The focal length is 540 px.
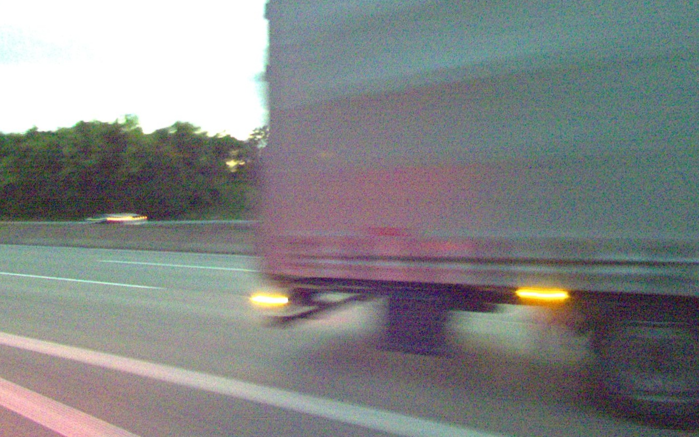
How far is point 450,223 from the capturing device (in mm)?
4343

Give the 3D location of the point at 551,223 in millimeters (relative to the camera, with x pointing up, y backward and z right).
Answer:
(-29, -4043, 1417)

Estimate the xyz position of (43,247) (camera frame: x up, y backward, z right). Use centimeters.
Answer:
(-133, -2316, -1395)

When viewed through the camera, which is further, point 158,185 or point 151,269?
point 158,185

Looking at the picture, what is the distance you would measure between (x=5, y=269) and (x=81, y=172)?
2319 inches

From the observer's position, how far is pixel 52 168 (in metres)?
67.7

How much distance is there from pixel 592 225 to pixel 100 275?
35.8ft

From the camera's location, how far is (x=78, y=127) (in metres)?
69.1

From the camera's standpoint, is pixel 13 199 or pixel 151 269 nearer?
pixel 151 269

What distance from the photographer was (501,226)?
418 cm

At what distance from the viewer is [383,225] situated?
459cm

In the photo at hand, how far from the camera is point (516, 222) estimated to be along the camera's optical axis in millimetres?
4155

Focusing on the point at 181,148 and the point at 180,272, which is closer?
the point at 180,272

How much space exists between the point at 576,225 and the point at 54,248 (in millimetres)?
23798

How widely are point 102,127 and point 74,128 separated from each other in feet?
24.9

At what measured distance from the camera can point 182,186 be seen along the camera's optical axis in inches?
2652

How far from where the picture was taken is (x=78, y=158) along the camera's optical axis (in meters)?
67.0

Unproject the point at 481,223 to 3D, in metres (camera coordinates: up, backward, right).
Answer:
(-0.03, -4.26, 0.99)

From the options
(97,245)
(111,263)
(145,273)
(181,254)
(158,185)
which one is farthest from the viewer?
(158,185)

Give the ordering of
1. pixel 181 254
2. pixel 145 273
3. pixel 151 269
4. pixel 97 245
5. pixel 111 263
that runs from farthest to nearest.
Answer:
pixel 97 245 → pixel 181 254 → pixel 111 263 → pixel 151 269 → pixel 145 273

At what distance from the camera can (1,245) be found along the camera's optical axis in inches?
973

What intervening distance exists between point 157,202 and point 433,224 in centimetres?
6677

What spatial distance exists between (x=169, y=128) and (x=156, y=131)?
6.40ft
